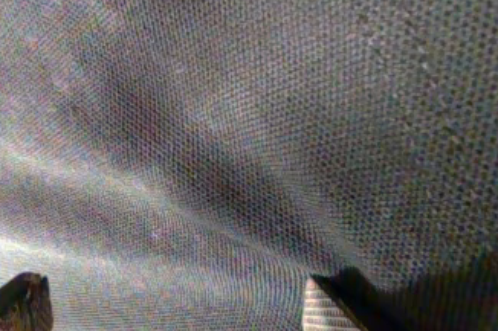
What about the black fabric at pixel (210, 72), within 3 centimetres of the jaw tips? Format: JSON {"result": false}
